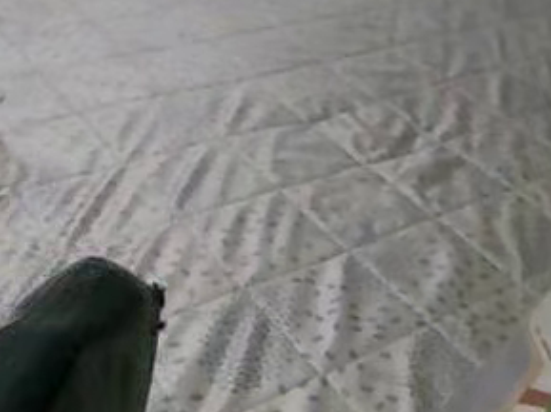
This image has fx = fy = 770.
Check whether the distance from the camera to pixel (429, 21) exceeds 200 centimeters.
no
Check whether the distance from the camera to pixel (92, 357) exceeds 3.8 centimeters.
yes
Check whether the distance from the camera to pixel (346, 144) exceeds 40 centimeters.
yes
